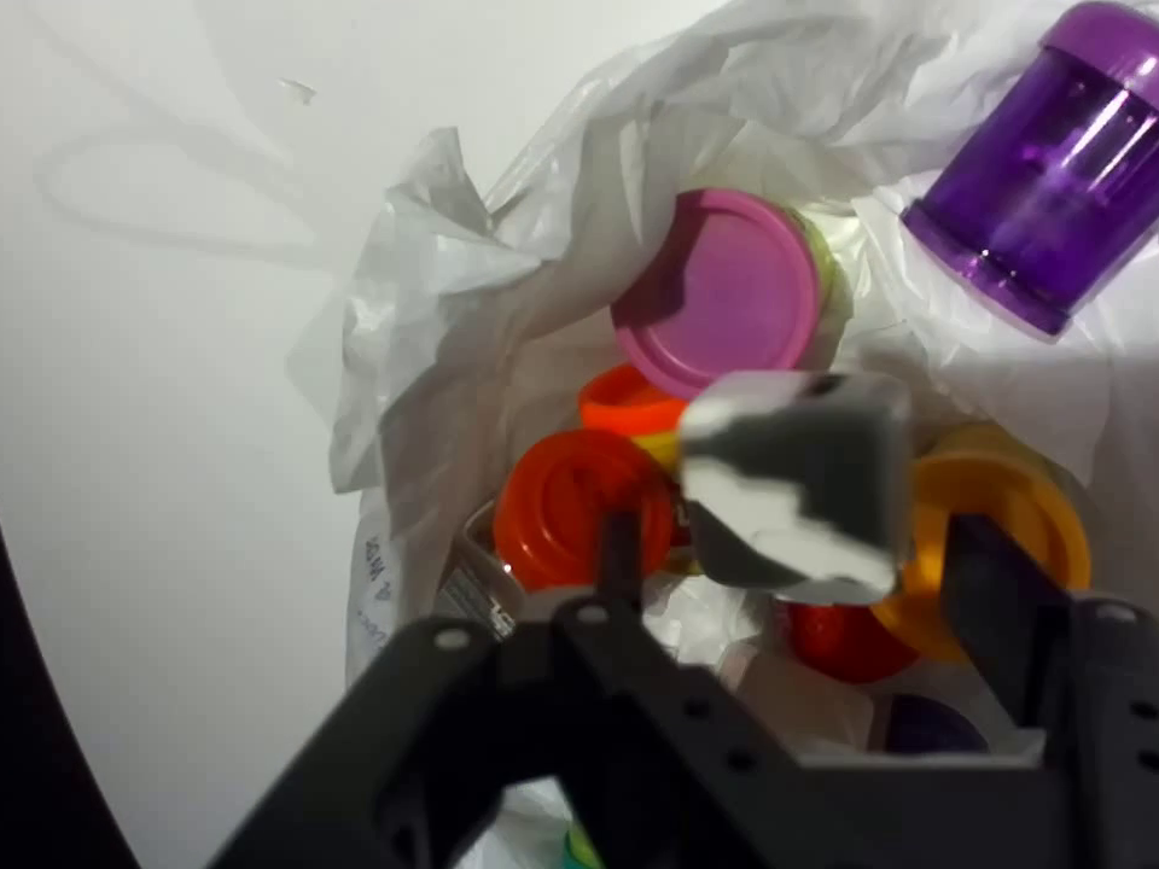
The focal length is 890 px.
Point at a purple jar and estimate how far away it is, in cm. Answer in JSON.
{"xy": [1078, 170], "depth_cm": 18.3}
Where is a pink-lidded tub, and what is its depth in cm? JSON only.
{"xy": [722, 297], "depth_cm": 20.7}
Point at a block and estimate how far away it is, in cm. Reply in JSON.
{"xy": [799, 483], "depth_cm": 16.6}
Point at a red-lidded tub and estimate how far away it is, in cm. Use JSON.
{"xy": [571, 508], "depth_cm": 21.0}
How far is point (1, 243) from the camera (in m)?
0.386
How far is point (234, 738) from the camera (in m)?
0.424
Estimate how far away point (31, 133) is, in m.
0.359
